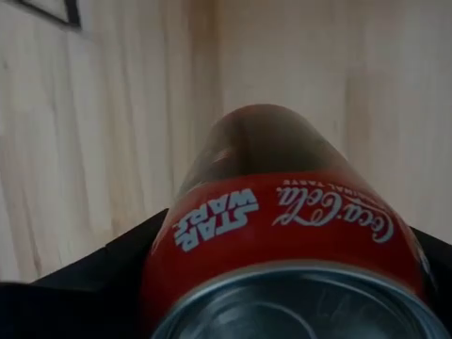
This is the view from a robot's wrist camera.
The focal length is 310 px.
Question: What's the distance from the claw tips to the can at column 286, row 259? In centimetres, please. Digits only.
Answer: 5.3

